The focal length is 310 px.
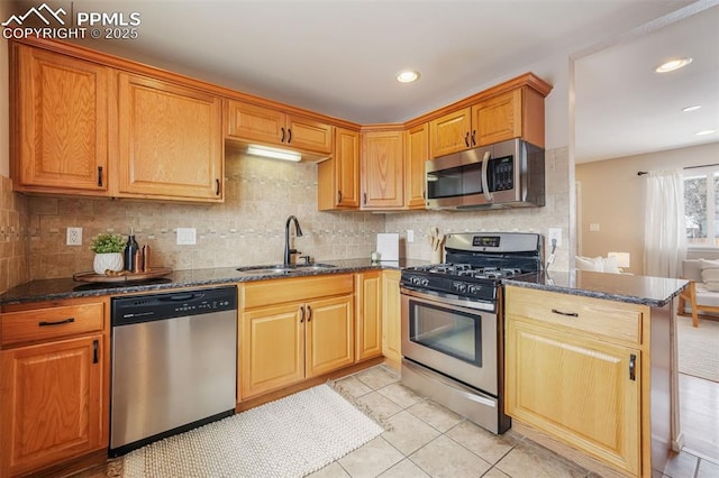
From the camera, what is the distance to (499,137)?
219 centimetres

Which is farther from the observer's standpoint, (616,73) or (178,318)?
(616,73)

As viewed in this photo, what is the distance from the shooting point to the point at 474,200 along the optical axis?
2.30m

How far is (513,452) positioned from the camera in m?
1.68

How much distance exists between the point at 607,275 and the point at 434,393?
52.0 inches

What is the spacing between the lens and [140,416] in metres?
1.69

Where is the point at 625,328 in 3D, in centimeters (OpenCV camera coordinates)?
(117, 39, 139)

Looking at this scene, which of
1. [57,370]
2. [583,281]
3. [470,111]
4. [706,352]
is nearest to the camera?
[57,370]

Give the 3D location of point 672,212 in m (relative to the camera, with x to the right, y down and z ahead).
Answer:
(4.88, -0.41, 4.91)

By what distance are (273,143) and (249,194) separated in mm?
517

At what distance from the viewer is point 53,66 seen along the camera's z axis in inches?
66.3

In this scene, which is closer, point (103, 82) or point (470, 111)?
point (103, 82)

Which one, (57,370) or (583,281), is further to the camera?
(583,281)

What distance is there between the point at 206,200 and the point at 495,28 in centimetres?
215

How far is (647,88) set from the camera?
2.84 metres

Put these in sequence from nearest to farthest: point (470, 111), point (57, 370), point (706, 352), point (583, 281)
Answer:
point (57, 370), point (583, 281), point (470, 111), point (706, 352)

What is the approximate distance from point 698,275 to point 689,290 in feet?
2.50

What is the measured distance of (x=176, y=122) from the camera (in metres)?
2.05

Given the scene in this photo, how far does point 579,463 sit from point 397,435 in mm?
918

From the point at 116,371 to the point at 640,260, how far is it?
7.08 metres

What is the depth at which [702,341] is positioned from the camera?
3.37 m

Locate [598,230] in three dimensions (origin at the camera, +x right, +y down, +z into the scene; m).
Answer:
(4.43, -0.16, 5.84)

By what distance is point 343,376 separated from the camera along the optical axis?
2596 mm
